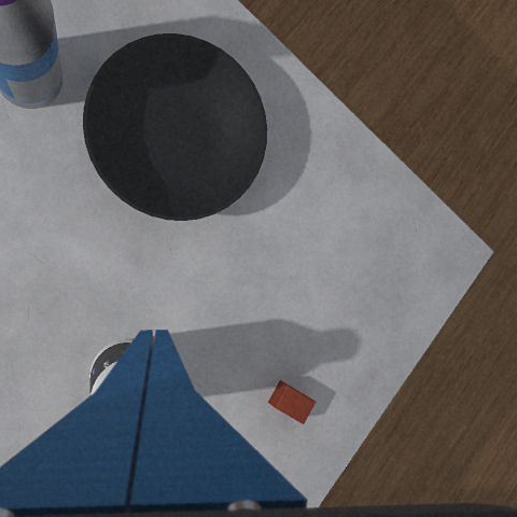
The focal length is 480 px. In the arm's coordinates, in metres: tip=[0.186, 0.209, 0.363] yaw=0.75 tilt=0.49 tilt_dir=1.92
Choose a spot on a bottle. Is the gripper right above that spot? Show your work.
Bottle: at (17, 47)
Going straight down, the gripper lands at: (110, 288)
Error right in the picture ≈ -0.059 m
Error up in the picture ≈ 0.161 m
Picture right, in the arm's axes = (cos(yaw), sin(yaw)) = (cos(0.75), sin(0.75)) = (0.732, 0.682)
Picture up, in the arm's axes = (-sin(yaw), cos(yaw)) = (-0.682, 0.732)
Move = error right * picture right + error up * picture up = -0.059 * (0.732, 0.682) + 0.161 * (-0.682, 0.732) = (-0.153, 0.078) m
Goal = tip + move = (0.186, 0.209) + (-0.153, 0.078) = (0.033, 0.287) m
Distance to move = sqrt((-0.153)^2 + 0.078^2) = 0.172 m
Lined up (within 0.02 m)? 0.172 >= 0.02, so no
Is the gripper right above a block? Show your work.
Block: at (292, 402)
Going straight down, the gripper lands at: (110, 288)
Error right in the picture ≈ 0.165 m
Error up in the picture ≈ -0.112 m
Picture right, in the arm's axes = (cos(yaw), sin(yaw)) = (cos(0.75), sin(0.75)) = (0.732, 0.682)
Picture up, in the arm's axes = (-sin(yaw), cos(yaw)) = (-0.682, 0.732)
Move = error right * picture right + error up * picture up = 0.165 * (0.732, 0.682) + (-0.112) * (-0.682, 0.732) = (0.197, 0.031) m
Goal = tip + move = (0.186, 0.209) + (0.197, 0.031) = (0.383, 0.240) m
Distance to move = sqrt(0.197^2 + 0.031^2) = 0.199 m
Lined up (within 0.02 m)? 0.199 >= 0.02, so no
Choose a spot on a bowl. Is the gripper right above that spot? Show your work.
Bowl: at (175, 127)
Going straight down, the gripper lands at: (110, 288)
Error right in the picture ≈ 0.062 m
Error up in the picture ≈ 0.146 m
Picture right, in the arm's axes = (cos(yaw), sin(yaw)) = (cos(0.75), sin(0.75)) = (0.732, 0.682)
Picture up, in the arm's axes = (-sin(yaw), cos(yaw)) = (-0.682, 0.732)
Move = error right * picture right + error up * picture up = 0.062 * (0.732, 0.682) + 0.146 * (-0.682, 0.732) = (-0.054, 0.149) m
Goal = tip + move = (0.186, 0.209) + (-0.054, 0.149) = (0.132, 0.358) m
Distance to move = sqrt((-0.054)^2 + 0.149^2) = 0.158 m
Lined up (within 0.02 m)? 0.158 >= 0.02, so no
